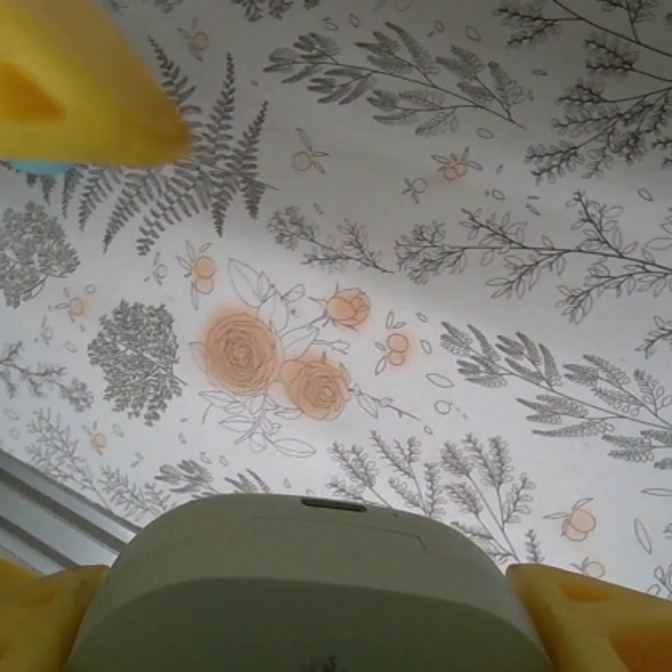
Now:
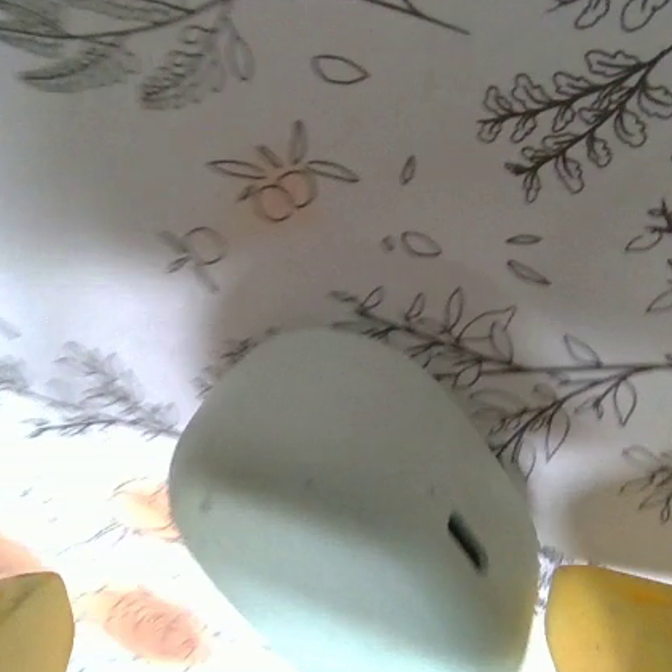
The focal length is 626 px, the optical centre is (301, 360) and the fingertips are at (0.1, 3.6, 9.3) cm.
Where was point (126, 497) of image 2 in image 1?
[337, 300]
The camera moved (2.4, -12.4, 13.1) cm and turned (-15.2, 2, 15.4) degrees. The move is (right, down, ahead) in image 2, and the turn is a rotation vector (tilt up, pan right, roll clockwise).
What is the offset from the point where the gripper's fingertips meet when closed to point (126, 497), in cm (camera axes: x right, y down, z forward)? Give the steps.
In image 1: (337, 300)
Lens distortion: small
With the camera's turn undone = (337, 300) rotated by (15.2, -2, -15.4) degrees = (275, 121)
Parallax in y = 121 − 497 = -376 px
Pixels from centre = 121 − 360 = -239 px
Depth = (focal length × move down − pixels from centre × move ahead) ÷ parallax = (626 × (-12.4) − (-239) × 13.1) ÷ (-376) = (-7762.4 − (-3130.9)) ÷ (-376) = -4631.5 ÷ (-376) = 12.3 cm
Right of the camera = (x − centre x) × depth ÷ focal length = (126 − 301) × 12.3 ÷ 626 = -3.4 cm
Down from the camera = (y − centre y) × depth ÷ focal length = (497 − 360) × 12.3 ÷ 626 = 2.7 cm
Offset = (right, down, depth) − fingertips = (-3.4, 2.7, 12.3) − (0.1, 3.6, 9.3) = (-3.5, -0.9, 3.0) cm
Would the fingertips close on that exact spot? no
